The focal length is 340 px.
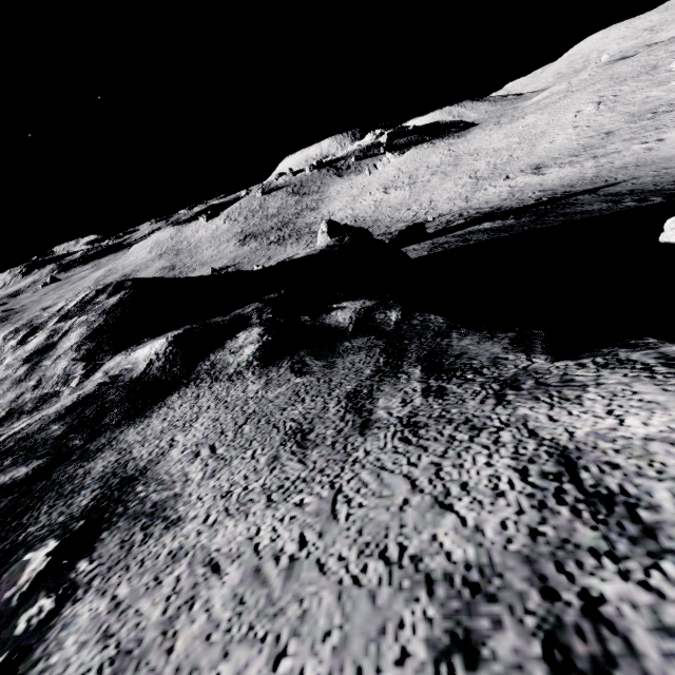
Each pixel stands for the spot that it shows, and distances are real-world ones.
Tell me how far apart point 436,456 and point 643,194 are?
18.4 metres

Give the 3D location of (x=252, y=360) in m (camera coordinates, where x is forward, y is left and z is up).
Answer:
(3.15, 0.79, -0.21)

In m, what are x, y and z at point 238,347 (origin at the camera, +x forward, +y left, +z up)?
(3.49, 1.02, -0.10)

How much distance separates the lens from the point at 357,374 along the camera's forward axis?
8.02 feet

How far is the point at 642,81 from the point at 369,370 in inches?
2391

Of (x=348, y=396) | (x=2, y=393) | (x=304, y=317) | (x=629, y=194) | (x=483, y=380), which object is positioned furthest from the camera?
(x=629, y=194)

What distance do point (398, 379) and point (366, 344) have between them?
2.65 ft

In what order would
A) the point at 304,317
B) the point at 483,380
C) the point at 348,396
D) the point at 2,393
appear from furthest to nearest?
the point at 2,393, the point at 304,317, the point at 348,396, the point at 483,380

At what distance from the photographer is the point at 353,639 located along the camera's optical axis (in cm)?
89

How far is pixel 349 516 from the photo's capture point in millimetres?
1275

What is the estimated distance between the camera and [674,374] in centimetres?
143

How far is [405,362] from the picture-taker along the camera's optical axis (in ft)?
7.90

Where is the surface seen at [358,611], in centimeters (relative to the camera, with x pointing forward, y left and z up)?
(95, -6, -77)

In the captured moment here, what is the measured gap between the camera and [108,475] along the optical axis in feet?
7.13

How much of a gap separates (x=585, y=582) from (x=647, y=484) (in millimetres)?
386

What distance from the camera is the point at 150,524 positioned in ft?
5.29

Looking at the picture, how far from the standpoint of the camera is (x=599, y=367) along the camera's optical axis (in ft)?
5.51

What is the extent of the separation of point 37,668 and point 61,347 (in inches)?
198

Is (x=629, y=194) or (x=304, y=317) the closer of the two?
(x=304, y=317)

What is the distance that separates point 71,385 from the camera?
4.01 metres

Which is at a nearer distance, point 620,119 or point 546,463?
point 546,463

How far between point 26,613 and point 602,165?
35.3m

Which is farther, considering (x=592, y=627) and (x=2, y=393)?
(x=2, y=393)
